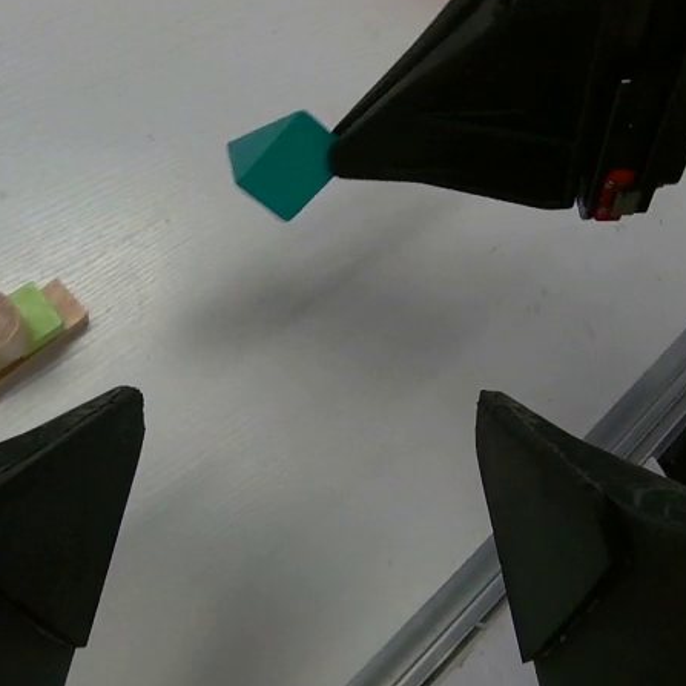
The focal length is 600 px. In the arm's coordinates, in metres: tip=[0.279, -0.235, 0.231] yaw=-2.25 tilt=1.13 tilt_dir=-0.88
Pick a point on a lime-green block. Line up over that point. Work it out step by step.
Lime-green block: pixel (43, 323)
Spot straight below the gripper: (178, 434)
Offset right in the image ≈ -0.073 m
Offset up in the image ≈ 0.049 m
Image right, in the arm's axes = (cos(yaw), sin(yaw)) = (cos(-2.25), sin(-2.25)) = (-0.628, -0.778)
Image up, in the arm's axes = (-sin(yaw), cos(yaw)) = (0.778, -0.628)
Move = offset right × image right + offset up × image up = -0.073 × (-0.628, -0.778) + 0.049 × (0.778, -0.628) = (0.084, 0.026) m
Goal = tip + move = (0.279, -0.235) + (0.084, 0.026) = (0.363, -0.209) m
Length of the move = √(0.084² + 0.026²) = 0.088 m
Lined up already (within 0.02 m)? 0.088 ≥ 0.02, so no
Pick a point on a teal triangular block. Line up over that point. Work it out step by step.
Teal triangular block: pixel (244, 149)
Spot straight below the gripper: (178, 434)
Offset right in the image ≈ -0.006 m (as if seen from straight overhead; perspective puts the point's pixel right of the landing spot)
Offset up in the image ≈ 0.094 m
Image right, in the arm's axes = (cos(yaw), sin(yaw)) = (cos(-2.25), sin(-2.25)) = (-0.628, -0.778)
Image up, in the arm's axes = (-sin(yaw), cos(yaw)) = (0.778, -0.628)
Move = offset right × image right + offset up × image up = -0.006 × (-0.628, -0.778) + 0.094 × (0.778, -0.628) = (0.077, -0.054) m
Goal = tip + move = (0.279, -0.235) + (0.077, -0.054) = (0.356, -0.289) m
Length of the move = √(0.077² + (-0.054)²) = 0.094 m
Lined up already (within 0.02 m)? 0.094 ≥ 0.02, so no
